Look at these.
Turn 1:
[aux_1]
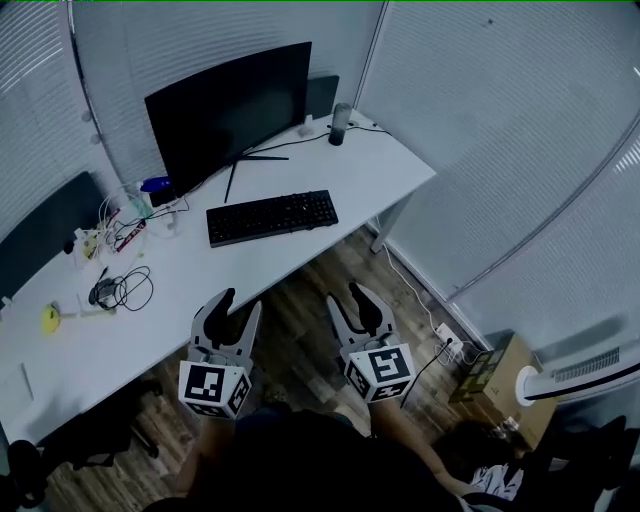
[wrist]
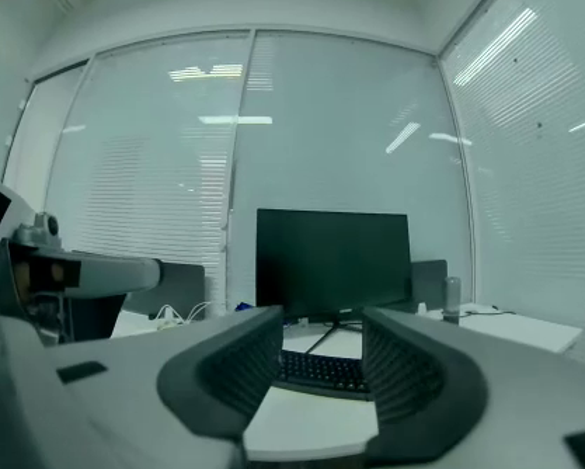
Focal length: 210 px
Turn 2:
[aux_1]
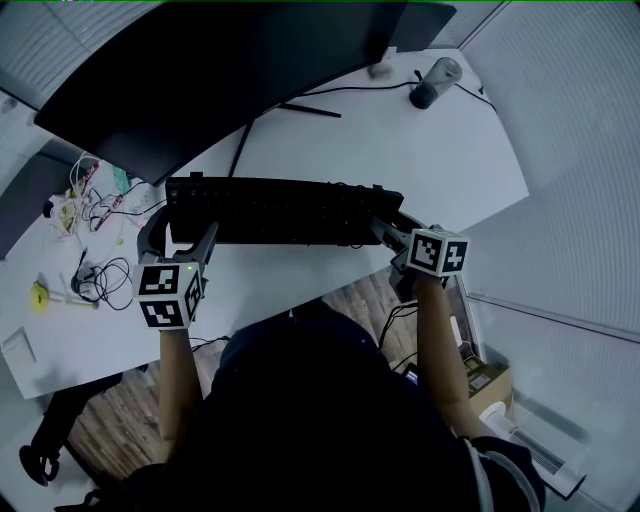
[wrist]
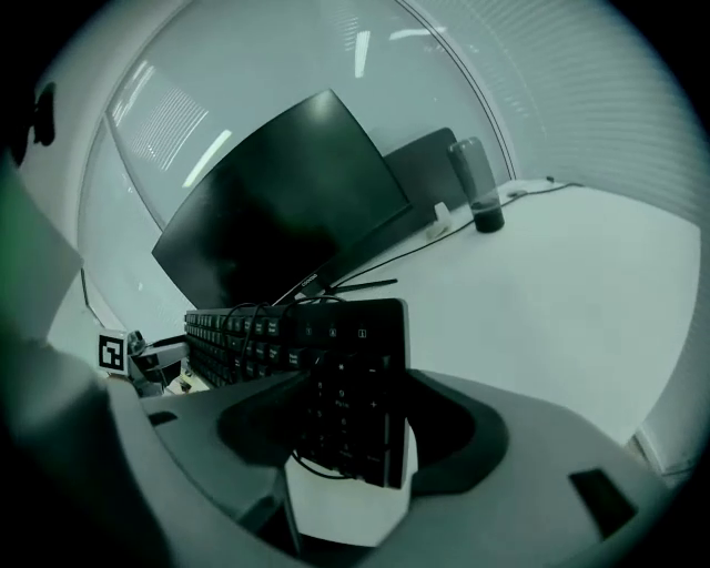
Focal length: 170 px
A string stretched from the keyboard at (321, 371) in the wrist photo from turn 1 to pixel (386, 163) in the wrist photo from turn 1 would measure 91.7 cm.
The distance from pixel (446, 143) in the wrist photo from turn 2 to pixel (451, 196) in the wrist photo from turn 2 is 15.8 cm.
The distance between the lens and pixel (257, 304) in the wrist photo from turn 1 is 67.8 cm.
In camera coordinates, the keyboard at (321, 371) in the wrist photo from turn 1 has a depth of 48.0 cm.
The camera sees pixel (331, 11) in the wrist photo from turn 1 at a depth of 96.8 cm.
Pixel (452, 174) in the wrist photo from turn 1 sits 94.9 cm from the camera.
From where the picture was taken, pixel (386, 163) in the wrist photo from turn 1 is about 94.6 cm away.
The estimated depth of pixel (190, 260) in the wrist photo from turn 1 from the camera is 93.0 cm.
